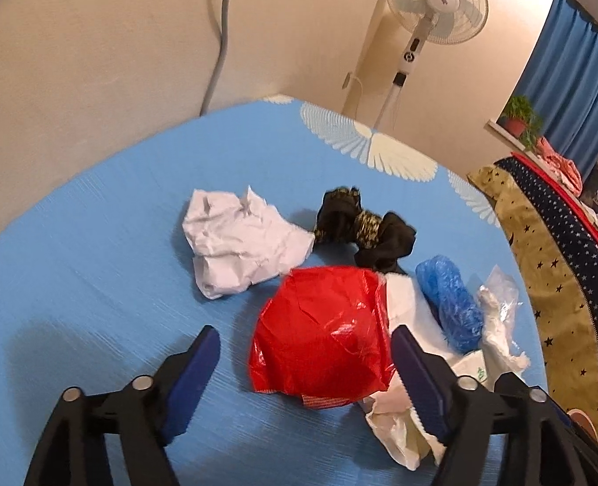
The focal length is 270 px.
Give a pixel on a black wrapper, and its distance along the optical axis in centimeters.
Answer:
(363,230), 17.6 centimeters

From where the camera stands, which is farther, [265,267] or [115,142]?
[115,142]

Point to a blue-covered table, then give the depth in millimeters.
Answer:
(85,243), 138 millimeters

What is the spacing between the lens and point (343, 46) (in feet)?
2.319

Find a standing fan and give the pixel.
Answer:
(433, 9)

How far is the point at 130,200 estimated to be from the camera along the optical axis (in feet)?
0.577

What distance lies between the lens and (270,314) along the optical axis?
0.124 meters

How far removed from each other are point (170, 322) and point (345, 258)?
0.428ft

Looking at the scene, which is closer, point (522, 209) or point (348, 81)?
point (522, 209)

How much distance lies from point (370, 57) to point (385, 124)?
1.259 ft

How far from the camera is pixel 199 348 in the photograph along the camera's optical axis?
88 millimetres

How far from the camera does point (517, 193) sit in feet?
2.084

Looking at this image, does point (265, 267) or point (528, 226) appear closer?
point (265, 267)

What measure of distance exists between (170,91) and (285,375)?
275 mm

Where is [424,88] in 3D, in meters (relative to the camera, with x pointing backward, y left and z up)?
(-1.121, -0.632, 0.801)

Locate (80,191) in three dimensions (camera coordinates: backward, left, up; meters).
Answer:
(-0.162, 0.175, 0.044)

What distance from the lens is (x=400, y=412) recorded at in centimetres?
10.2

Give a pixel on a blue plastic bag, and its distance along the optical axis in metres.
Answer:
[449,307], 0.157 metres

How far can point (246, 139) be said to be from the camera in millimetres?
291

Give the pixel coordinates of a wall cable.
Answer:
[224,32]

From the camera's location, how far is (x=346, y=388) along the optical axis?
4.32 inches

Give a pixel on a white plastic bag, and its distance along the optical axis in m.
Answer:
(399, 419), 0.099 m

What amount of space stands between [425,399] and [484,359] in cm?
10.3
